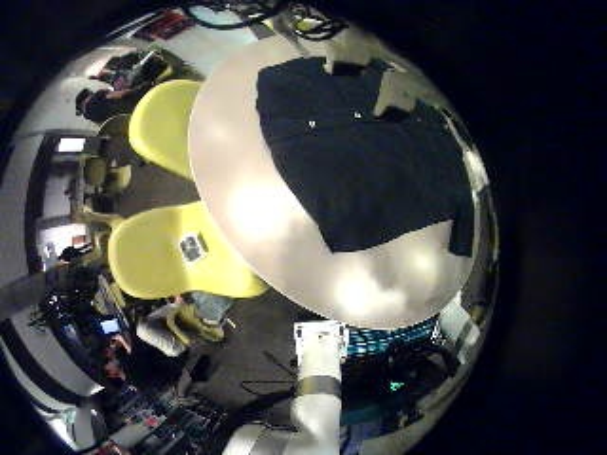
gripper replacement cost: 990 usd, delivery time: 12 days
**How far is point column 367, row 264 from where the picture was taken in inches? Leave out the unit.**
7.7

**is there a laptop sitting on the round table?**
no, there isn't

**If you measured from the camera, how much farther would point column 241, row 327 be than point column 274, row 137 in inches? Leave out the unit.**
43.5

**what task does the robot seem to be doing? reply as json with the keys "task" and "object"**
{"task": "folding or spreading out clothing", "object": "dark shirt"}

**I need the actual distance from the round pale table @ column 370, row 285 to the dark buttoned shirt @ column 361, row 152, not the on-screen one. In inches, please. Leave out the unit.**
8.8

**Would you say the dark buttoned shirt @ column 361, row 152 is behind the round pale table @ column 370, row 285, depth-wise, from the camera's view? Yes or no?**
No

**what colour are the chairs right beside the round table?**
yellow

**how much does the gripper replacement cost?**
990 usd

